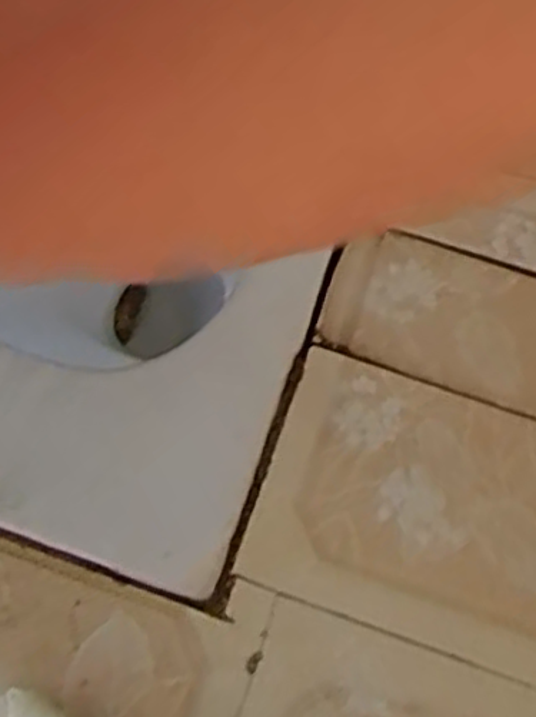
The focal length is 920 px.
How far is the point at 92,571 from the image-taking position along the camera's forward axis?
20.66 inches

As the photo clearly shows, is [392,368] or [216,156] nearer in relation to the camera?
[216,156]

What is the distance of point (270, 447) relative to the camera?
558 millimetres

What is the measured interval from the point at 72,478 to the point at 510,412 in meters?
0.27

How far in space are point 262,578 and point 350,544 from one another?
55mm

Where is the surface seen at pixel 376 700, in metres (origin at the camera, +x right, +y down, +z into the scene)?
(0.059, 0.185, 0.510)

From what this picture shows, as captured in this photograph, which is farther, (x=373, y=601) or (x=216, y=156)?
(x=373, y=601)

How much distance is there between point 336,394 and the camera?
574mm

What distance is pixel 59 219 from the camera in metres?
0.21

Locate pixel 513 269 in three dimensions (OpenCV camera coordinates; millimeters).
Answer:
(163, -59, 607)

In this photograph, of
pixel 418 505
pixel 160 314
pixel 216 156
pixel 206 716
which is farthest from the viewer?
pixel 160 314

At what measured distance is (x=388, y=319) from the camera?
59.2cm

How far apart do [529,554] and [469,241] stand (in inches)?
8.10

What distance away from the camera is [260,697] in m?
0.51

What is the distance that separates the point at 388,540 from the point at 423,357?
0.392 feet

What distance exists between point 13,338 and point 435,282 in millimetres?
278

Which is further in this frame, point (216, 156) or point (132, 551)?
point (132, 551)

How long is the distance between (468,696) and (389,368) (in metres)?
0.19

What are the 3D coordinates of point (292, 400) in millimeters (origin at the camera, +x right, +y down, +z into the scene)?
(15, 25, 570)

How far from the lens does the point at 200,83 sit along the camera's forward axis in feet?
0.67

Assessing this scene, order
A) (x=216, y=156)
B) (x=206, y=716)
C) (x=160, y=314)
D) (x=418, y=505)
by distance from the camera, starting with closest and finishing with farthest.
(x=216, y=156), (x=206, y=716), (x=418, y=505), (x=160, y=314)

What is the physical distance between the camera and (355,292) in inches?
23.52

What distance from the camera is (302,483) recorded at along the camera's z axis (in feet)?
1.81
